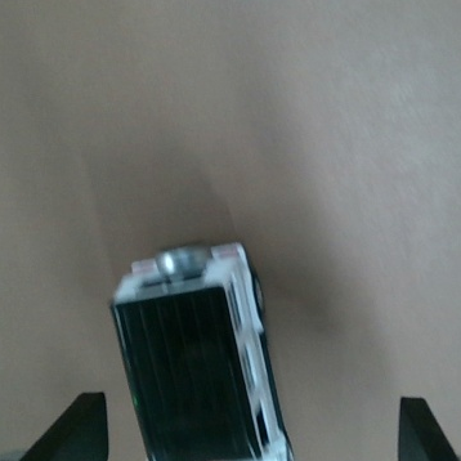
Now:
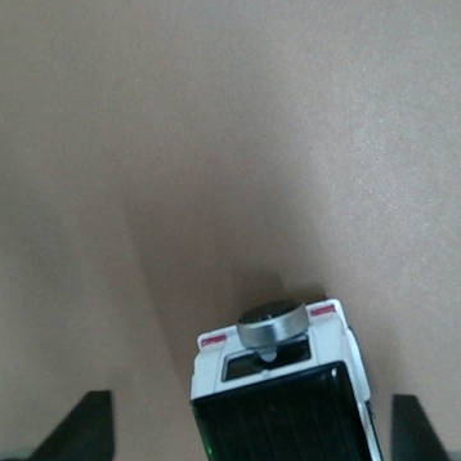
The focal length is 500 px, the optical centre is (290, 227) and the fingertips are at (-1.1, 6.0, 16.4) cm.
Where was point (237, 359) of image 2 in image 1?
[151, 280]
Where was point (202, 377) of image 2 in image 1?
[124, 291]
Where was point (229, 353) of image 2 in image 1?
[148, 276]
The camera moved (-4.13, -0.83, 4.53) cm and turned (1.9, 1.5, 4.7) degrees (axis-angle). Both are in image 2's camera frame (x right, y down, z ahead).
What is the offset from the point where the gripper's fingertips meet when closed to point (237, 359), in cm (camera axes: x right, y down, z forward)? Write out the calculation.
In image 1: (151, 280)
Lens distortion: small
With the camera's turn undone = (151, 280) rotated by (-1.9, -1.5, -4.7) degrees = (142, 309)
Shift in x = 142 − 237 = -95 px
Pixels from centre = 142 − 290 = -148 px
Depth = (focal length × move right − pixels from centre × move ahead) ÷ shift = (500 × (-4.13) − (-148) × 4.53) ÷ (-95) = (-2065 − (-670.44)) ÷ (-95) = -1394.56 ÷ (-95) = 14.7 cm
Right of the camera = (x − centre x) × depth ÷ focal length = (237 − 290) × 14.7 ÷ 500 = -1.6 cm
Down from the camera = (y − centre y) × depth ÷ focal length = (359 − 227) × 14.7 ÷ 500 = 3.9 cm
Offset = (right, down, depth) − fingertips = (-1.6, 3.9, 14.7) − (-1.1, 6.0, 16.4) = (-0.5, -2.1, -1.7) cm
Between the fingers? no
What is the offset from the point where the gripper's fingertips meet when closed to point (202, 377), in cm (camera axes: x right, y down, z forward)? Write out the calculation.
In image 1: (124, 291)
Lens distortion: small
With the camera's turn undone = (124, 291) rotated by (-1.9, -1.5, -4.7) degrees = (115, 323)
Shift in x = 115 − 202 = -87 px
Pixels from centre = 115 − 290 = -175 px
Depth = (focal length × move right − pixels from centre × move ahead) ÷ shift = (500 × (-4.13) − (-175) × 4.53) ÷ (-87) = (-2065 − (-792.75)) ÷ (-87) = -1272.25 ÷ (-87) = 14.6 cm
Right of the camera = (x − centre x) × depth ÷ focal length = (202 − 290) × 14.6 ÷ 500 = -2.6 cm
Down from the camera = (y − centre y) × depth ÷ focal length = (377 − 227) × 14.6 ÷ 500 = 4.4 cm
Offset = (right, down, depth) − fingertips = (-2.6, 4.4, 14.6) − (-1.1, 6.0, 16.4) = (-1.5, -1.6, -1.8) cm
Between the fingers? maybe
